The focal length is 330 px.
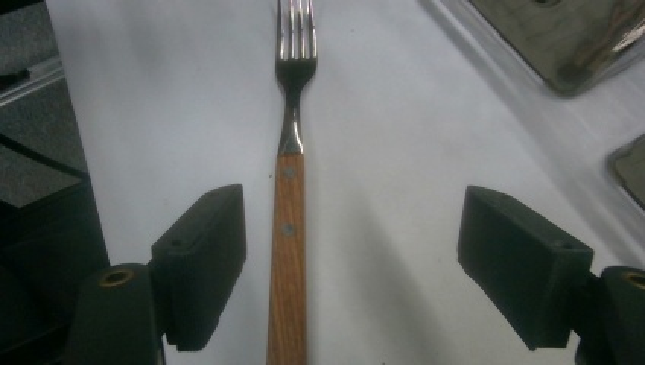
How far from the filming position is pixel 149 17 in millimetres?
212

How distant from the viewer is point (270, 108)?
0.600 feet

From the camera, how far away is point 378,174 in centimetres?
16.5

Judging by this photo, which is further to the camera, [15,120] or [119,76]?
[15,120]

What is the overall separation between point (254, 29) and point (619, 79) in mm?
202

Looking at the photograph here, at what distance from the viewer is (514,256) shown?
75 millimetres

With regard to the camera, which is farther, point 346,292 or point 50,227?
point 50,227

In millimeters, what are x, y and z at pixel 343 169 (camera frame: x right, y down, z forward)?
(11, -7, 168)

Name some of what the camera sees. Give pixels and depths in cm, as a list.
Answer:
- fork (289, 228): 14.8 cm

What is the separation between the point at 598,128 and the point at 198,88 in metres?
0.213

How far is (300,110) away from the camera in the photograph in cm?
18.1

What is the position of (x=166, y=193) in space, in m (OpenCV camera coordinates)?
(-0.081, 0.006, 0.172)

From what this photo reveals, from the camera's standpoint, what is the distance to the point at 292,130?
17.4cm

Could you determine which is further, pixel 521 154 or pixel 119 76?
pixel 119 76

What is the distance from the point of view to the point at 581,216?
150 mm

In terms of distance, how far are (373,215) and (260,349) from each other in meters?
0.078

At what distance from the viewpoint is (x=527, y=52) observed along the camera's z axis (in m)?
0.173

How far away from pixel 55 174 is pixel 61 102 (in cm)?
24.0
